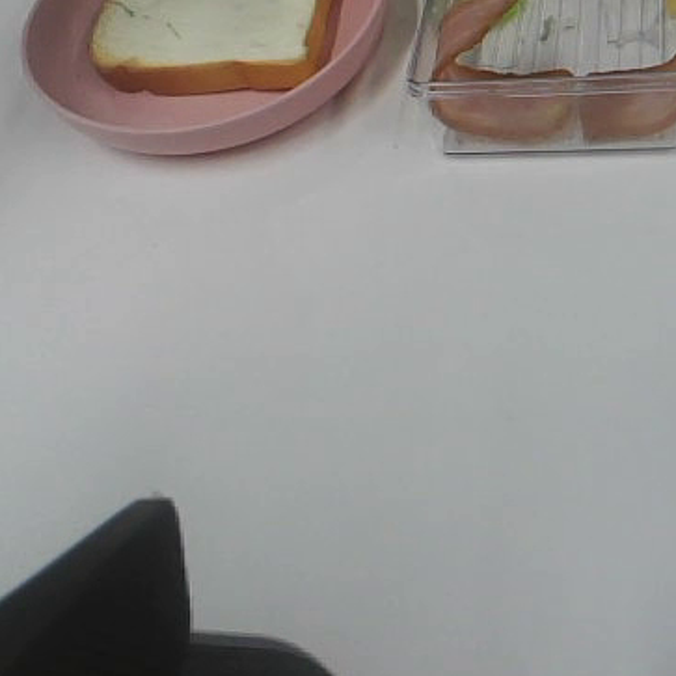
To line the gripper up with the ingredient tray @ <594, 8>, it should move 74 mm right and 44 mm up.
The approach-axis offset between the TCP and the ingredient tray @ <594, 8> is 422 mm.
